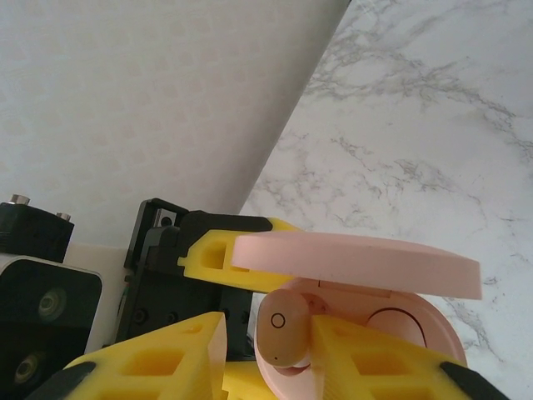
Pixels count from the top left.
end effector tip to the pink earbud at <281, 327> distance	0.4 in.
